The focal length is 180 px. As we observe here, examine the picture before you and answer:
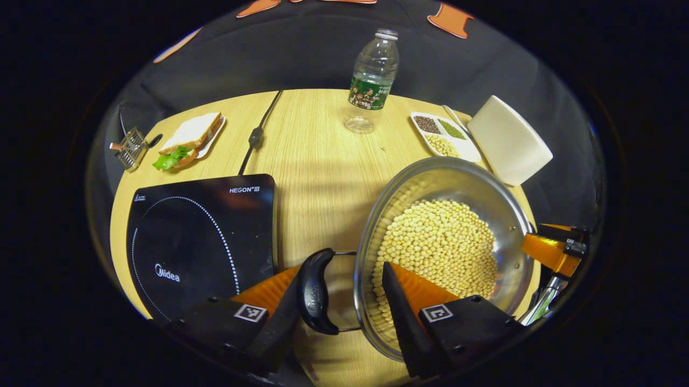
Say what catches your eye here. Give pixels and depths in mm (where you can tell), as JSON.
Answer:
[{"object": "table", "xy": [317, 156], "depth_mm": 243}, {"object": "cooktop", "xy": [202, 237], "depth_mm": 119}, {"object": "sandwich", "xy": [191, 137]}, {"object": "small metal rack", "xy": [129, 148]}]

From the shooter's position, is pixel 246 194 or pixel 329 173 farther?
pixel 329 173

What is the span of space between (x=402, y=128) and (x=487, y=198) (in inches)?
8.58

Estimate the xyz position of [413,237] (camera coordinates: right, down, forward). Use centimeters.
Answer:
(8.0, 5.3, 17.9)

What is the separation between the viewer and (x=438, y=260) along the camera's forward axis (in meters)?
0.169

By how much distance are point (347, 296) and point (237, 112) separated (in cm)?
42.8

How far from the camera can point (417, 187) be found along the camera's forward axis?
7.15 inches

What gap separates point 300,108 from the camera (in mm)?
301

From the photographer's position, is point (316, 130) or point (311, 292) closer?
point (311, 292)

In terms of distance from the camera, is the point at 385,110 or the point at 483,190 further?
the point at 385,110

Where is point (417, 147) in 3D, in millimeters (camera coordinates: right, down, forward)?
(137, -103, 282)

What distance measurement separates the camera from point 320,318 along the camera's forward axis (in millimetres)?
95

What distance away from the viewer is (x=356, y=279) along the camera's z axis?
0.331 ft

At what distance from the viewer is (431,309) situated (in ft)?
0.205

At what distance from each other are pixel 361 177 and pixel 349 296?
172mm

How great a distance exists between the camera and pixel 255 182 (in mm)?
155

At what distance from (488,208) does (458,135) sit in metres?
0.223

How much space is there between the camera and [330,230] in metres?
0.192
